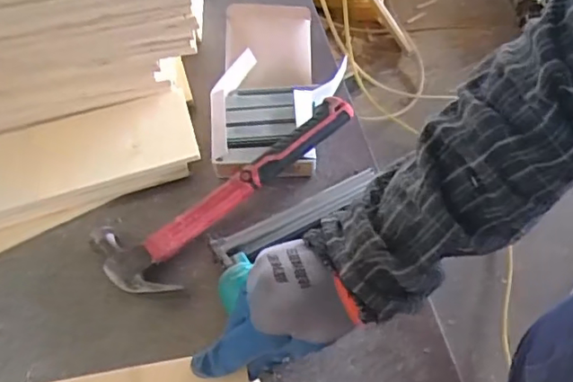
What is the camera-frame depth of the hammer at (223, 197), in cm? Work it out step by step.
Opposite edges: (105, 257), (353, 114)
True span parallel to the image plane ≈ 33.4 cm
Apparent span = √((353 − 105)² + (257 − 114)²) = 286 px
Focal length ≈ 570 px
Depth = focal length × true span / apparent span = 570 × 33.4 / 286 = 66.6 cm
